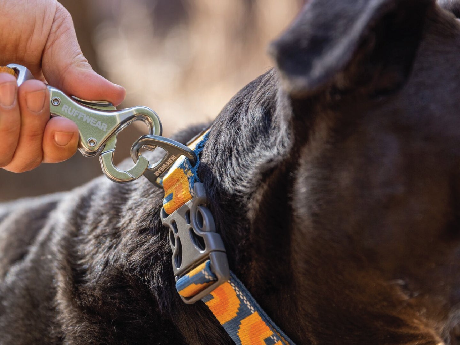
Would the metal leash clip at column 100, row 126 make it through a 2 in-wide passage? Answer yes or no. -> yes
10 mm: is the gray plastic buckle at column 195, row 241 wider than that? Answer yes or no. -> yes
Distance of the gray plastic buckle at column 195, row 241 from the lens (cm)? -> 39.9 cm
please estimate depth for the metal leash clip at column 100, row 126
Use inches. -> 17.2 in
